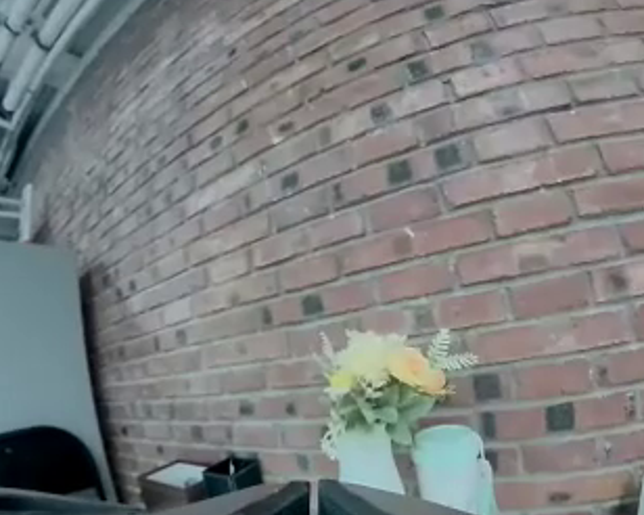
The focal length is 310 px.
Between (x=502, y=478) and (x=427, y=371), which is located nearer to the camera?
(x=427, y=371)

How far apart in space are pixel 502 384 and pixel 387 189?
1.126ft

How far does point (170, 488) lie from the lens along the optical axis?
0.48 m

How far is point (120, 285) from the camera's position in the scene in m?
0.83

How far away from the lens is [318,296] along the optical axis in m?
0.54

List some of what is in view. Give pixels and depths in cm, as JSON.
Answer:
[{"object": "flowers", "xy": [381, 375], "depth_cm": 30.1}]

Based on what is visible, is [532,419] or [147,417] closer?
[532,419]

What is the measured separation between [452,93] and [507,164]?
149 millimetres

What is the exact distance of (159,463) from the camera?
0.68 meters

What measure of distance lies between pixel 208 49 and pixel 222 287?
2.159 feet

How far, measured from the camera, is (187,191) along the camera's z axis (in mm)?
732

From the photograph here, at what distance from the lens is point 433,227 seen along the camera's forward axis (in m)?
0.47

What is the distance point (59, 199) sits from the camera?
1149 millimetres

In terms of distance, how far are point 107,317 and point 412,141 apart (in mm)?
948

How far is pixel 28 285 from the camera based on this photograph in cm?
69.3

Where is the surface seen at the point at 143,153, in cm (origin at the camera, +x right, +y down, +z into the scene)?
(-51.0, -32.0, 85.3)

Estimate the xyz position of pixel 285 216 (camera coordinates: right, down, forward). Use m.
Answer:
(-0.067, -0.077, 0.594)

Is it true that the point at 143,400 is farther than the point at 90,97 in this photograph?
No
